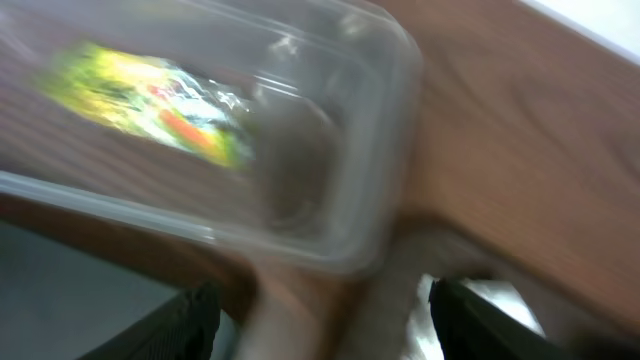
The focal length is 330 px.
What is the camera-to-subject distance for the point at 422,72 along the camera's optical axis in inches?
10.93

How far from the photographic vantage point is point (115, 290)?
20.7 centimetres

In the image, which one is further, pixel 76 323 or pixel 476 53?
pixel 476 53

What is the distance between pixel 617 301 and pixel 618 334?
0.026 meters

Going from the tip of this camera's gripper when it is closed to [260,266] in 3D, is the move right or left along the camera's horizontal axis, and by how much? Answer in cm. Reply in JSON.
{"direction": "left", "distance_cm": 4.2}

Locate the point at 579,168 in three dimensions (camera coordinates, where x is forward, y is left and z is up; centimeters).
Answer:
(28.6, -22.9, 1.1)

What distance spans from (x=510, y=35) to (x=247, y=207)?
285 millimetres

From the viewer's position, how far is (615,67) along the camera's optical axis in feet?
1.034

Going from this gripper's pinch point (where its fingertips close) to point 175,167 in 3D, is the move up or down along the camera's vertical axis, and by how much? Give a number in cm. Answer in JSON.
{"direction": "up", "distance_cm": 4.3}

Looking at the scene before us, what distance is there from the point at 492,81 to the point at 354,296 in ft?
0.727

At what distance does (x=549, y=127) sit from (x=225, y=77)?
283 millimetres

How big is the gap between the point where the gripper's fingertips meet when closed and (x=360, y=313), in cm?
15.0

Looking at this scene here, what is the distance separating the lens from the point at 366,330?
0.228m

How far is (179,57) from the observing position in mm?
243

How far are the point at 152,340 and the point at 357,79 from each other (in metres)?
0.241

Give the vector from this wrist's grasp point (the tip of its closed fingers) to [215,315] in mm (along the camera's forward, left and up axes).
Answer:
(1, 31, -6)

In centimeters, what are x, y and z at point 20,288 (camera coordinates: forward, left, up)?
(19.8, 18.6, -6.6)

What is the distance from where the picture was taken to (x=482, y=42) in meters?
0.294

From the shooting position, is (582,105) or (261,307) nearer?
(261,307)

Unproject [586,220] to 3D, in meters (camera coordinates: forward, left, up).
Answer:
(0.277, -0.228, -0.034)

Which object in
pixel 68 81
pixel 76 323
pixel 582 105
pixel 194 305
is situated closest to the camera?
pixel 194 305

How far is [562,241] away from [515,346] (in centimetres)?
26.6

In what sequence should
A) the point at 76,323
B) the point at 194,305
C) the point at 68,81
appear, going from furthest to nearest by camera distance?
1. the point at 68,81
2. the point at 76,323
3. the point at 194,305

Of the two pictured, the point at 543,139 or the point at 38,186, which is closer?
the point at 38,186

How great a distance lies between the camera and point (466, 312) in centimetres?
7.3

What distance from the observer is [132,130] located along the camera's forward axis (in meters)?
0.228

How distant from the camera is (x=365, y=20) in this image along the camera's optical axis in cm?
27.8
